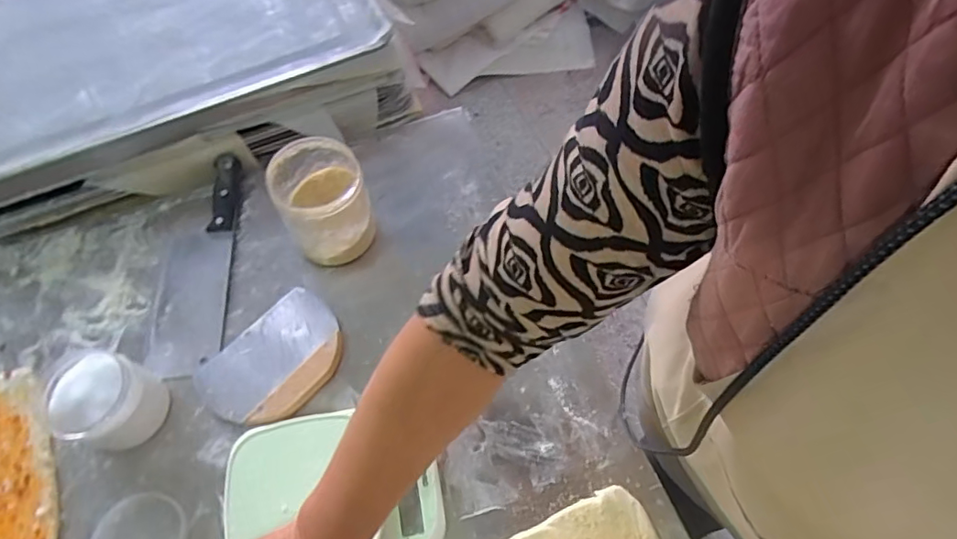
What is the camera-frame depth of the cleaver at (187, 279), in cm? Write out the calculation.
Edges: (218, 156), (185, 376)
Physical size parallel to the image plane ≈ 26.4 cm
Size in the image = √((218 - 185)² + (376 - 156)²) = 222 px
Focal length ≈ 550 px
Depth = focal length × physical size / size in the image = 550 × 26.4 / 222 = 65.4 cm
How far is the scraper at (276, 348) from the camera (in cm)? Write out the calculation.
Edges: (213, 413), (334, 314)
Physical size parallel to the image plane ≈ 17.0 cm
Size in the image = √((334 - 213)² + (413 - 314)²) = 156 px
Depth = focal length × physical size / size in the image = 550 × 17.0 / 156 = 59.9 cm
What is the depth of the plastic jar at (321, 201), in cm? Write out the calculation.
Edges: (294, 140), (354, 260)
Physical size parallel to the image plane ≈ 15.2 cm
Size in the image = √((354 - 294)² + (260 - 140)²) = 134 px
Depth = focal length × physical size / size in the image = 550 × 15.2 / 134 = 62.4 cm
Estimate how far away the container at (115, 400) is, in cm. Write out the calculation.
Edges: (45, 400), (170, 400)
Physical size parallel to the image plane ≈ 12.3 cm
Size in the image = 170 - 45 = 125 px
Depth = focal length × physical size / size in the image = 550 × 12.3 / 125 = 54.1 cm
